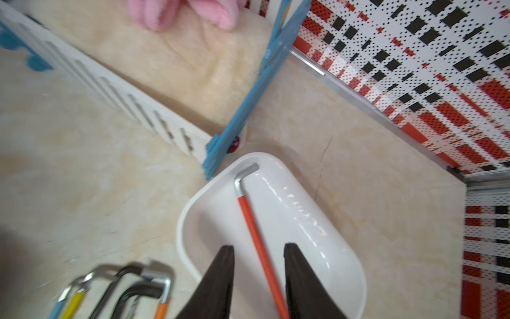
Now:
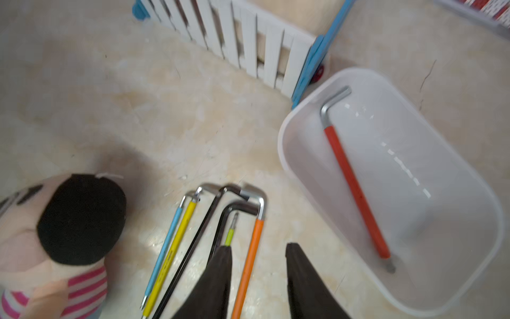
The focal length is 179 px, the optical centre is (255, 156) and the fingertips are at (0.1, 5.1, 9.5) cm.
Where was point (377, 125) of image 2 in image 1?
[283, 195]
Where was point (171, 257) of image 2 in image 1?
out of view
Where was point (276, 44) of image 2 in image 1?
[179, 132]
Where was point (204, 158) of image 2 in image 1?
[103, 234]
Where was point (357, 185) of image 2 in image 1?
[265, 253]
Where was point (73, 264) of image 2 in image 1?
out of view
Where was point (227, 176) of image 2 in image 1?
[130, 254]
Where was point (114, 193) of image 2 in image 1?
out of view
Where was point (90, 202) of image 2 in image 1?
out of view
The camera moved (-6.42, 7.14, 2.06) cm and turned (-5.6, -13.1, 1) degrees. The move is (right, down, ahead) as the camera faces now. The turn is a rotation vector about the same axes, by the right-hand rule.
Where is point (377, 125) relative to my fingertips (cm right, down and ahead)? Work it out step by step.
Match in image 1: (283, 195)
Lens distortion: small, but non-square pixels can throw off triangulation
Estimated depth ≈ 26.2 cm
Right of the camera ≈ 17.7 cm
Down from the camera ≈ -4.2 cm
Offset = (right, down, depth) - fingertips = (17.7, -4.2, 26.2) - (0.1, 5.1, 9.5) = (17.6, -9.3, 16.7) cm
Between the fingers? no
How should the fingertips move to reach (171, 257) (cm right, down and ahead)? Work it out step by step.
Match in image 1: out of view, so can't triangulate
Estimated depth ≈ 23.4 cm
Right of the camera ≈ -11.1 cm
Down from the camera ≈ 12.3 cm
Offset = (right, down, depth) - fingertips = (-11.1, 12.3, 23.4) - (0.1, 5.1, 9.5) = (-11.2, 7.2, 13.9) cm
Between the fingers? no
